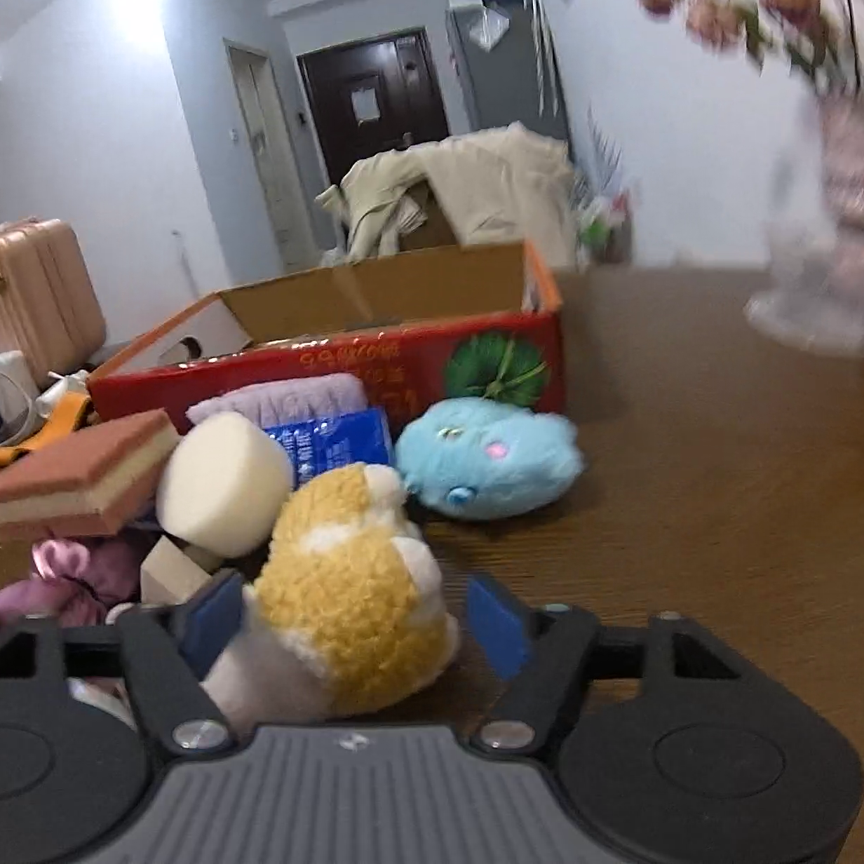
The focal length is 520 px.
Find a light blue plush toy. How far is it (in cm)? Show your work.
Position in the image: (477, 460)
Endpoints: (395, 459), (583, 459)
Size in the image = 583 - 395 = 188 px
True size: about 8.8 cm
Distance = focal length * true size / size in the image = 520 * 8.8 / 188 = 24.3 cm
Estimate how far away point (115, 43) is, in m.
2.012
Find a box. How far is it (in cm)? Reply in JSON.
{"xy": [306, 320], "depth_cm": 53.0}
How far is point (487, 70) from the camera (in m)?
2.219
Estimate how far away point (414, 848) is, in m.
0.038
